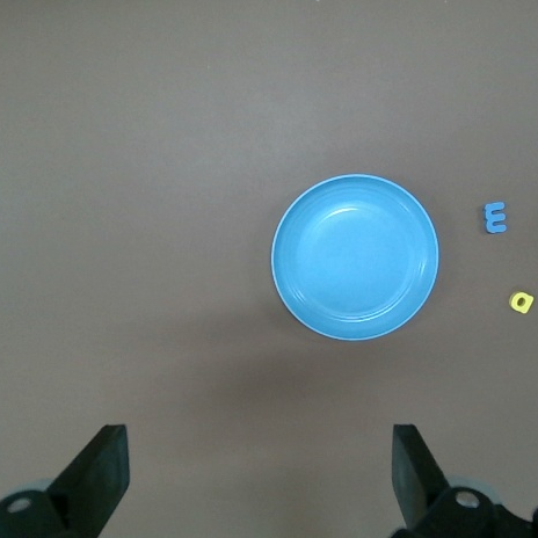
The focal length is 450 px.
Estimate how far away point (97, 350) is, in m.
0.56
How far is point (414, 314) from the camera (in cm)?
56.4
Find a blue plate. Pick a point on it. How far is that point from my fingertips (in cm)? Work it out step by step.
Where the fingertips would meet: pixel (261, 434), depth ≈ 16.4 cm
Blue plate: pixel (354, 253), depth ≈ 54.6 cm
Ahead = object depth - fingertip depth = 54.6 - 16.4 = 38.2 cm
Right of the fingertips ≈ 8.8 cm
Down from the fingertips ≈ -7.6 cm
Distance = √(ahead² + right² + down²) = √(38.2² + 8.8² + (-7.6)²) = 39.9 cm
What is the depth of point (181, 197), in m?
0.54
